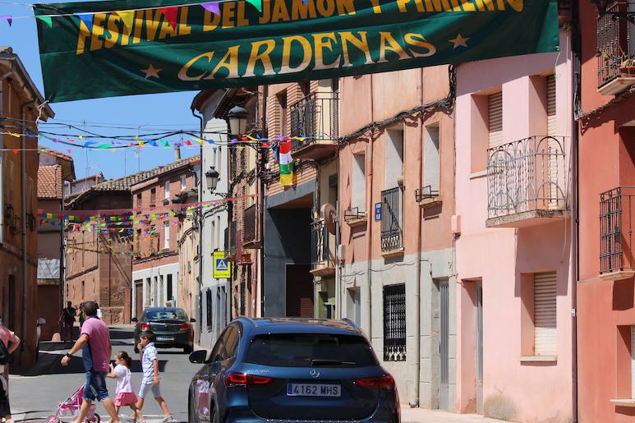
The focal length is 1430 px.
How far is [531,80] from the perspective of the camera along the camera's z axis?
77.2 feet

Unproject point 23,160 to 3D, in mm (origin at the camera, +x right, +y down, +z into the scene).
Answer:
(-9027, -1568, 44433)

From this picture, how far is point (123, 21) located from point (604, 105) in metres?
7.75

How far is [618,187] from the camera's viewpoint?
19478 millimetres

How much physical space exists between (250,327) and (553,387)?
29.3ft

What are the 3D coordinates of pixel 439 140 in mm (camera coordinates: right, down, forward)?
(2430, -1413, 28415)

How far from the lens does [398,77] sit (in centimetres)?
3045

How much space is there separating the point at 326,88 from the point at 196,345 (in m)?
29.1

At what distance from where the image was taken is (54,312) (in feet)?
251

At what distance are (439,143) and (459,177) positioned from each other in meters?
1.62

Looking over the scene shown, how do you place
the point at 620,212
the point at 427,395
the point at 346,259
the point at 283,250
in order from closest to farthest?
the point at 620,212
the point at 427,395
the point at 346,259
the point at 283,250

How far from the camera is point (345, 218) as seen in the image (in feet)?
111

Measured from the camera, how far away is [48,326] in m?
74.4

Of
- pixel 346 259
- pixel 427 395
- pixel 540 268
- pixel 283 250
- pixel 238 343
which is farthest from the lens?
pixel 283 250

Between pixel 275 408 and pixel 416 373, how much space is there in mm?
14914

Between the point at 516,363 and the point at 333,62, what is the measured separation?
9.39m

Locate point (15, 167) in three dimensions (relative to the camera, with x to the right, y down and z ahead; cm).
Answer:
(-886, -130, 4245)

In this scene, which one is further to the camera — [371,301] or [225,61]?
[371,301]

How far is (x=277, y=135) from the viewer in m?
42.0

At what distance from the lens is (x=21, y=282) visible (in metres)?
45.1

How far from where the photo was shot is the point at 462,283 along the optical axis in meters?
26.7

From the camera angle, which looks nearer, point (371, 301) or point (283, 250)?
point (371, 301)

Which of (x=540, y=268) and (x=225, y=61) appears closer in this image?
(x=225, y=61)
